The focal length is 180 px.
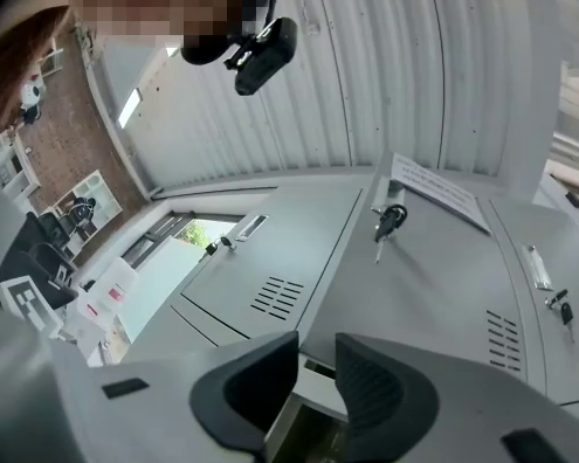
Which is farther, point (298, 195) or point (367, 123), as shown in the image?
point (367, 123)

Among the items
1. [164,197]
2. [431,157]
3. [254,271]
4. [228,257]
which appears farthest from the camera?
[164,197]

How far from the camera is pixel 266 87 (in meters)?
1.38

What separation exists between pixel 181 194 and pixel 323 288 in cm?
364.7

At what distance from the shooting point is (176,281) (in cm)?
182.7

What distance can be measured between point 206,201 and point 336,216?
2637 mm

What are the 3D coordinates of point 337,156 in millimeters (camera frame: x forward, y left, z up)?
(1498, -417, 689)

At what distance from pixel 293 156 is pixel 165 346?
1.79 meters

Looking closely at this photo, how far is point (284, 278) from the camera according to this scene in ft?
0.91

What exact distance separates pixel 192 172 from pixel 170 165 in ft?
2.31

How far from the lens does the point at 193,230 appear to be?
2694 mm

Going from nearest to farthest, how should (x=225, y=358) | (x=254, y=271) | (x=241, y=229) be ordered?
1. (x=225, y=358)
2. (x=254, y=271)
3. (x=241, y=229)

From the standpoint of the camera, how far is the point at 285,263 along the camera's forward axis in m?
0.30

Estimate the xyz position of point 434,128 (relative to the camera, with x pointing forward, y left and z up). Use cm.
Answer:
(92.6, -100.8, 78.2)

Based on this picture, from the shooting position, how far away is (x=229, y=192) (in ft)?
7.37

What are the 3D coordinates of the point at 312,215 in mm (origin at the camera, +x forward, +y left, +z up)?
(400, -53, 37)

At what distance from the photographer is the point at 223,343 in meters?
0.22

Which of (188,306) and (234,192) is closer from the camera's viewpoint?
(188,306)

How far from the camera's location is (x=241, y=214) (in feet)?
7.62

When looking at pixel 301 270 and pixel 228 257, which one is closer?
pixel 301 270

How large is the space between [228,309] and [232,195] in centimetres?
207.0

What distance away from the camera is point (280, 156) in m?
1.80

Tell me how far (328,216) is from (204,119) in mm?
2364
